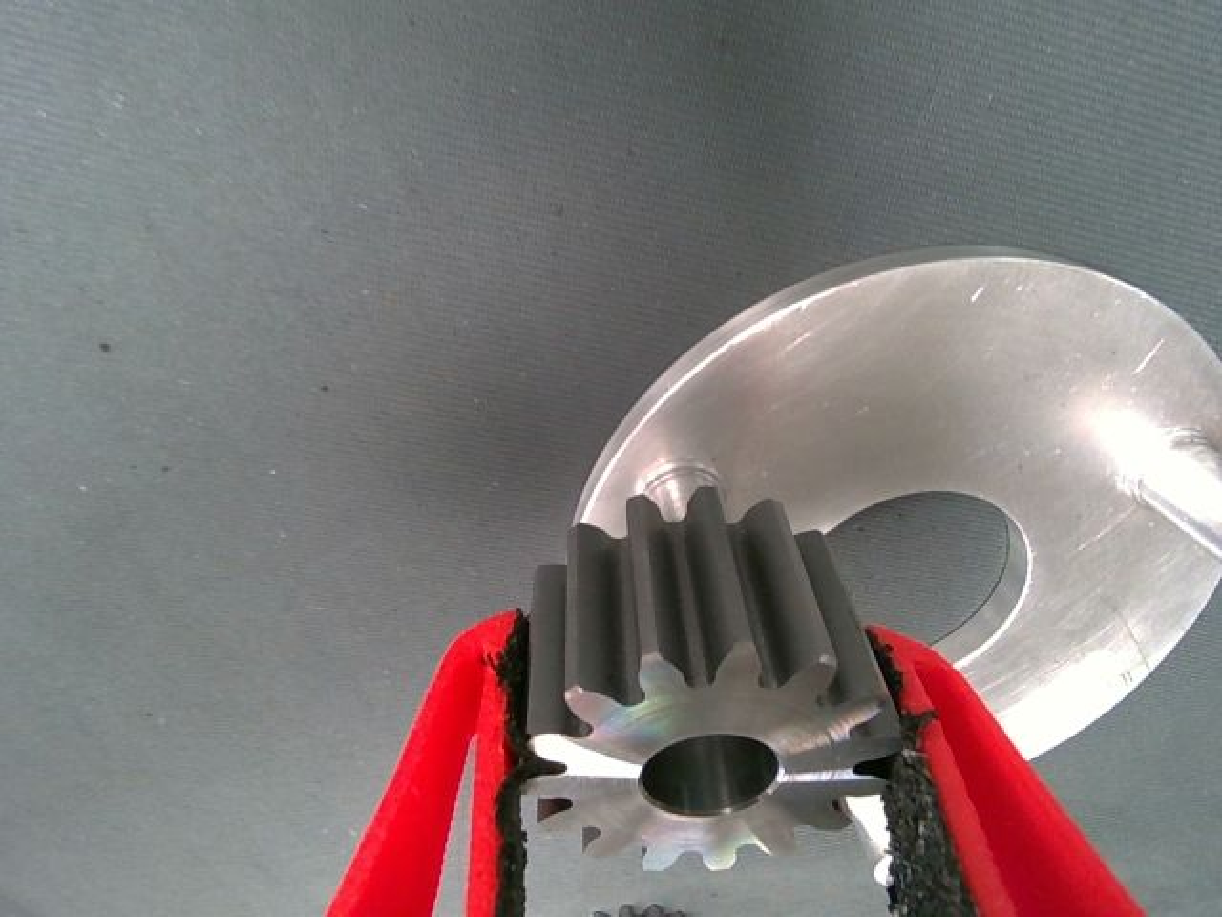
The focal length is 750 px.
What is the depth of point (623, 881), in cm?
20.3
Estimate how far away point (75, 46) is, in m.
0.096
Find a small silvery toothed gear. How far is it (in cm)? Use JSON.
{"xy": [711, 707], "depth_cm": 7.4}
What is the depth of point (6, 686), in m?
0.150
